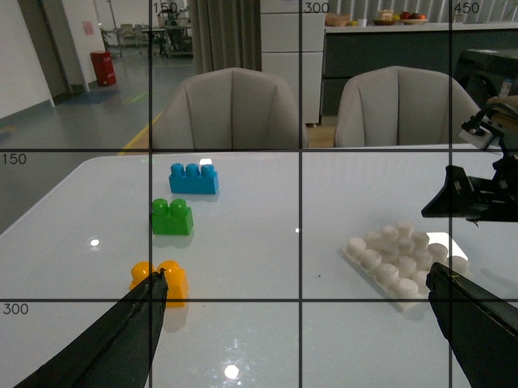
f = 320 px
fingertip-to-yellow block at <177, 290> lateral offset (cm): left 11
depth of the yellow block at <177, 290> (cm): 40
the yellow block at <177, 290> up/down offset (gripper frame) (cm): down 23
